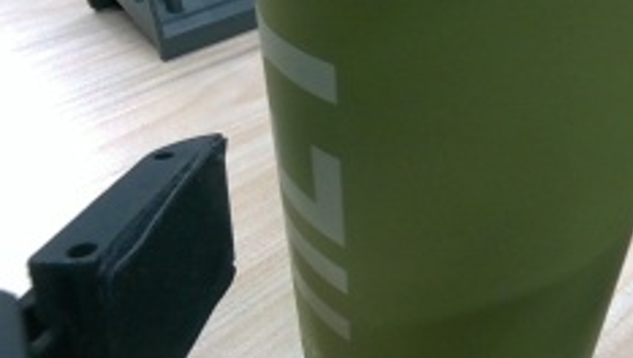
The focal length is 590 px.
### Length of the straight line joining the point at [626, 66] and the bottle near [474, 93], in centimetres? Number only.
2.0

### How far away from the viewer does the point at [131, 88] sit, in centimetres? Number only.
30.4

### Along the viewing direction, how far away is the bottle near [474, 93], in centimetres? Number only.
6.9

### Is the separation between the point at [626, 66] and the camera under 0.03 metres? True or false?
false

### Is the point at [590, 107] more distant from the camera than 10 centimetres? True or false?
false

